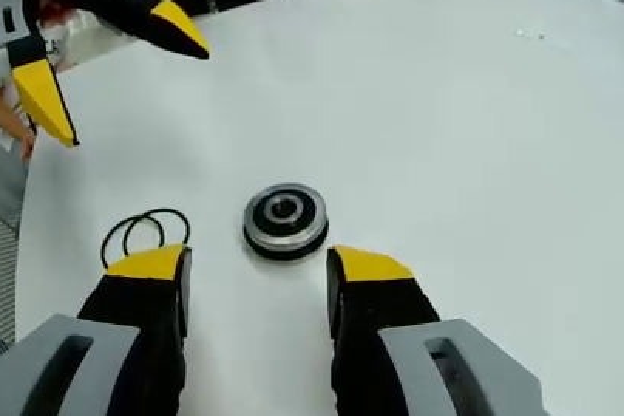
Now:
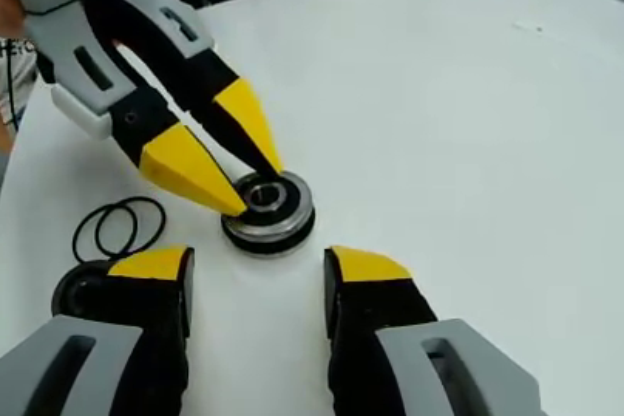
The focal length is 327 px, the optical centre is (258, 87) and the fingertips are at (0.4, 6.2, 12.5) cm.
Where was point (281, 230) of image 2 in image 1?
[298, 239]
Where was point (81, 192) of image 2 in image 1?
[105, 204]
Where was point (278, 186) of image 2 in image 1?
[295, 199]
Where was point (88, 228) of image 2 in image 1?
[115, 239]
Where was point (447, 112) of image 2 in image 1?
[450, 122]
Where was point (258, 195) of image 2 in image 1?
[277, 208]
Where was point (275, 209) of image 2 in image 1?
[293, 221]
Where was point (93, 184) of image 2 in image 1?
[117, 196]
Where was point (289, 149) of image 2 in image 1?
[302, 160]
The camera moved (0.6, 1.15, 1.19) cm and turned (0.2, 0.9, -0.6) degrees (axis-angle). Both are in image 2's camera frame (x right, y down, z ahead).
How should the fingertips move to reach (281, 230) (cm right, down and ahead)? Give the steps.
In image 1: (298, 239)
Lens distortion: too large to triangulate
Depth by eye: about 12.4 cm
Right of the camera: about 0.9 cm
Down from the camera: about 5.8 cm
From the fingertips = (right, down, depth) - fingertips = (0.9, 5.8, 12.4) - (0.4, 6.2, 12.5) = (0.5, -0.4, -0.1) cm
Between the fingers? yes
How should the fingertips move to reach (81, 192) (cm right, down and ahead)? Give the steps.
In image 1: (105, 204)
Lens distortion: too large to triangulate
Depth by eye: about 18.4 cm
Right of the camera: about -11.6 cm
Down from the camera: about 6.9 cm
From the fingertips = (right, down, depth) - fingertips = (-11.6, 6.9, 18.4) - (0.4, 6.2, 12.5) = (-12.0, 0.7, 5.9) cm
Between the fingers? no
